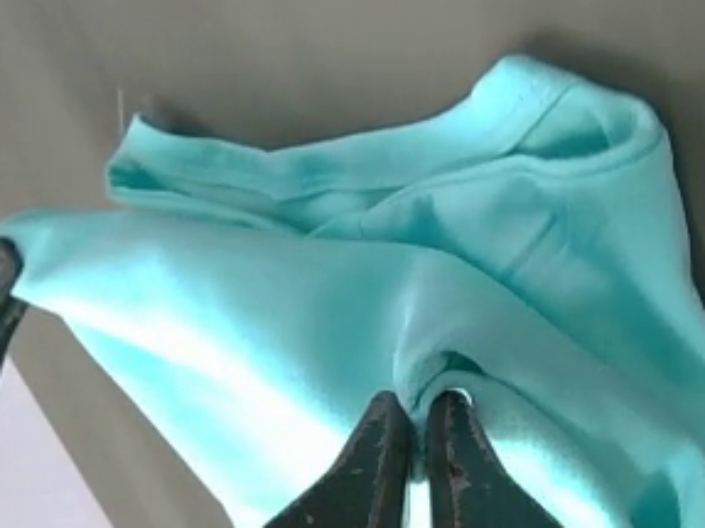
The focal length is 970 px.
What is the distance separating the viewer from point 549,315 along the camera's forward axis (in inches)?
7.26

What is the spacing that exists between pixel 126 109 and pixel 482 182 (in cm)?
17.5

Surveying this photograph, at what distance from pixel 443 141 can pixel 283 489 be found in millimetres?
86

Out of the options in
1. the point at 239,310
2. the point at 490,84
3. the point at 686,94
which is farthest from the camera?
the point at 239,310

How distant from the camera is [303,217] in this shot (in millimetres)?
255

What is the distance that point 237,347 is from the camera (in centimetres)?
20.6

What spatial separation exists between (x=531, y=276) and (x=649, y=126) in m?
0.040

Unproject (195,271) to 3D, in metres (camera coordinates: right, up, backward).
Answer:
(-0.035, -0.002, -0.222)

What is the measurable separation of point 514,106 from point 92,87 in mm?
205

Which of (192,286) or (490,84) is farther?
(192,286)

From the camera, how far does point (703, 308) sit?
6.77 inches

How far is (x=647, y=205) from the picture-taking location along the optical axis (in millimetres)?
165

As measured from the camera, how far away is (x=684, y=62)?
6.00 inches

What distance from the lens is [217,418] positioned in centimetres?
22.4

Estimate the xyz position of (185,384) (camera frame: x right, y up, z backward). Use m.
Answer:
(-0.039, -0.028, -0.230)

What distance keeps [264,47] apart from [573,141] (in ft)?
0.332

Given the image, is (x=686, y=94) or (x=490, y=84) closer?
(x=686, y=94)

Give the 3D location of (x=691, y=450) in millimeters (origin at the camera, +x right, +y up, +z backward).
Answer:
(62, -34, -171)

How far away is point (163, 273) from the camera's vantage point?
0.228 meters

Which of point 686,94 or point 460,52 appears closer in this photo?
point 686,94

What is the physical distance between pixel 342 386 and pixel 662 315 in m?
0.063

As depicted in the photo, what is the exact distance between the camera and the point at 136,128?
303 millimetres

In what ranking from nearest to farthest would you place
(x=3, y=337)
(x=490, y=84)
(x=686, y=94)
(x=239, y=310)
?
(x=686, y=94)
(x=490, y=84)
(x=239, y=310)
(x=3, y=337)
